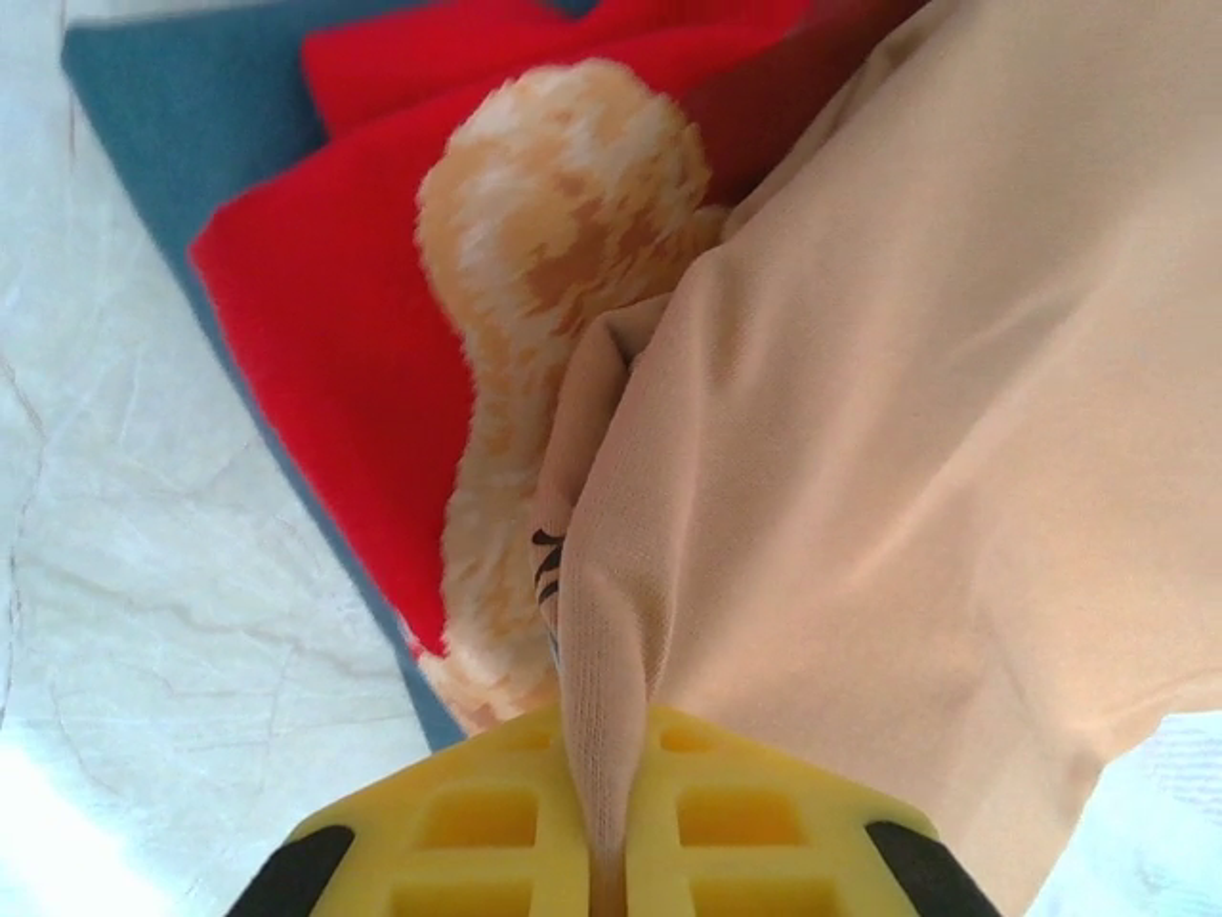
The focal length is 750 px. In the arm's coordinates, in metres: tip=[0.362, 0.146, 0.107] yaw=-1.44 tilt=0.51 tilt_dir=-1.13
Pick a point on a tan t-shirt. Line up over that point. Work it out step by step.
Tan t-shirt: at (955, 383)
Where the gripper would land: (512, 632)
Error right in the image ~ 0.079 m
Error up in the image ~ 0.035 m
Image right, in the arm's axes = (cos(yaw), sin(yaw)) = (cos(-1.44), sin(-1.44)) = (0.130, -0.991)
Image up, in the arm's axes = (-sin(yaw), cos(yaw)) = (0.991, 0.130)
Move = error right * image right + error up * image up = 0.079 * (0.130, -0.991) + 0.035 * (0.991, 0.130) = (0.045, -0.074) m
New position = tip + move = (0.362, 0.146) + (0.045, -0.074) = (0.407, 0.072) m
Length of the move = sqrt(0.045**2 + (-0.074)**2) = 0.087 m
Lined up already (within 0.02 m)? 0.087 >= 0.02, so no
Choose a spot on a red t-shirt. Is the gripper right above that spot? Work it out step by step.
Red t-shirt: at (363, 287)
Where the gripper would land: (512, 632)
Error right in the image ~ -0.016 m
Error up in the image ~ 0.054 m
Image right, in the arm's axes = (cos(yaw), sin(yaw)) = (cos(-1.44), sin(-1.44)) = (0.130, -0.991)
Image up, in the arm's axes = (-sin(yaw), cos(yaw)) = (0.991, 0.130)
Move = error right * image right + error up * image up = -0.016 * (0.130, -0.991) + 0.054 * (0.991, 0.130) = (0.051, 0.023) m
New position = tip + move = (0.362, 0.146) + (0.051, 0.023) = (0.413, 0.169) m
Length of the move = sqrt(0.051**2 + 0.023**2) = 0.056 m
Lined up (within 0.02 m)? 0.056 >= 0.02, so no
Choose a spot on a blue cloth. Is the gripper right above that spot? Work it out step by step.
Blue cloth: at (172, 96)
Where the gripper would land: (512, 632)
Error right in the image ~ -0.036 m
Error up in the image ~ 0.082 m
Image right, in the arm's axes = (cos(yaw), sin(yaw)) = (cos(-1.44), sin(-1.44)) = (0.130, -0.991)
Image up, in the arm's axes = (-sin(yaw), cos(yaw)) = (0.991, 0.130)
Move = error right * image right + error up * image up = -0.036 * (0.130, -0.991) + 0.082 * (0.991, 0.130) = (0.077, 0.046) m
New position = tip + move = (0.362, 0.146) + (0.077, 0.046) = (0.439, 0.192) m
Length of the move = sqrt(0.077**2 + 0.046**2) = 0.090 m
Lined up (within 0.02 m)? 0.090 >= 0.02, so no
